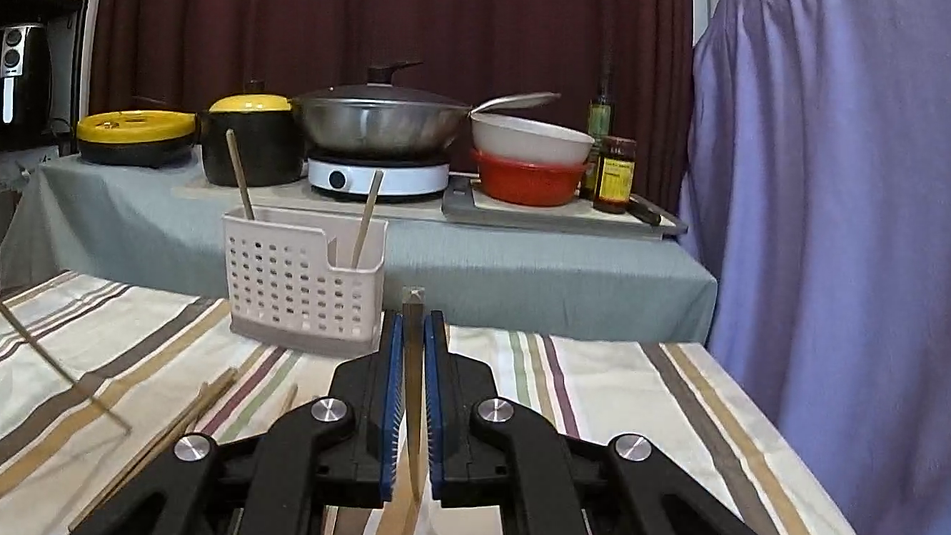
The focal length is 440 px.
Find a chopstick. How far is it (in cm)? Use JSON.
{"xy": [208, 395], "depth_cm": 36.5}
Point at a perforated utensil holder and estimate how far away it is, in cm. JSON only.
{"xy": [296, 291], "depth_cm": 46.1}
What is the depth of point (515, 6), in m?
0.99
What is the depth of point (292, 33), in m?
1.09
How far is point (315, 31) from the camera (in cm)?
109.0
